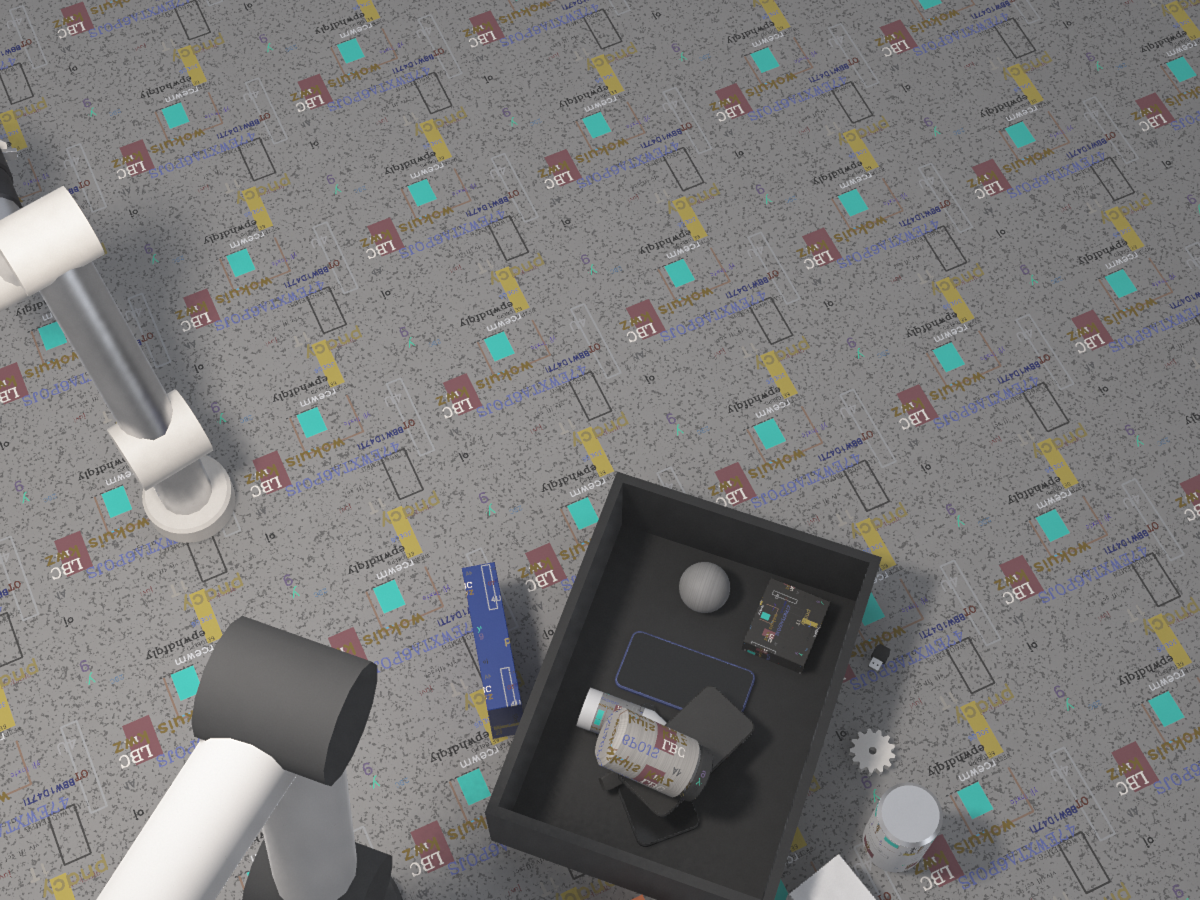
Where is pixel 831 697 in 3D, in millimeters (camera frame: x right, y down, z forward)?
(239, 255, 1908)

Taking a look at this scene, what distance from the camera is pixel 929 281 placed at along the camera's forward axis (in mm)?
2257

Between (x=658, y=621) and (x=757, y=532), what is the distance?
16.0cm

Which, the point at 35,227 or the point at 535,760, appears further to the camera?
the point at 535,760

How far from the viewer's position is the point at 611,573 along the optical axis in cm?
209.1

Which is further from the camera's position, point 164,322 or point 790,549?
point 164,322

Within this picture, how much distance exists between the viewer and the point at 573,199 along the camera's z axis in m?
2.308

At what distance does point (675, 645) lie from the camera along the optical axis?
2.046 m

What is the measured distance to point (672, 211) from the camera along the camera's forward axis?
230.0 cm

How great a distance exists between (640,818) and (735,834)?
4.03 inches

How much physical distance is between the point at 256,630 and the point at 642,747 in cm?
54.9

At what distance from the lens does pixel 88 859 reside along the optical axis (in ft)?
6.420

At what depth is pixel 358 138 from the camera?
234.7cm

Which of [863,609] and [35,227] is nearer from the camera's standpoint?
[35,227]

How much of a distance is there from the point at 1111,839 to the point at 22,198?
1.500m

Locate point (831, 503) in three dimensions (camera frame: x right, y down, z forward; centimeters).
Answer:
(26.7, 6.2, 213.1)

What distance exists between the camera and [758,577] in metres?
2.089

